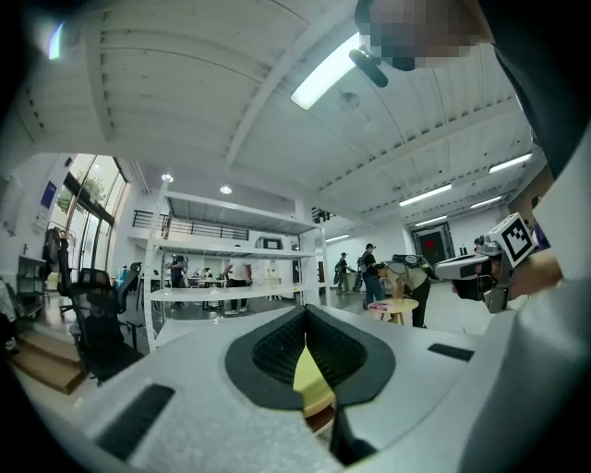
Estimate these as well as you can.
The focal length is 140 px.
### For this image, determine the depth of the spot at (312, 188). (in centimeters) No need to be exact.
288 cm

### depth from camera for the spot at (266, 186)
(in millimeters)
2276 mm

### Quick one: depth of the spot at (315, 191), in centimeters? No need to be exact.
293 cm

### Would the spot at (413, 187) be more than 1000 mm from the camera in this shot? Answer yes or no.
yes

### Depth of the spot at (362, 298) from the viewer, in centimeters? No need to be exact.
387 cm

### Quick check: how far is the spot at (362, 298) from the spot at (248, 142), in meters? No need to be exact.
4.69 m

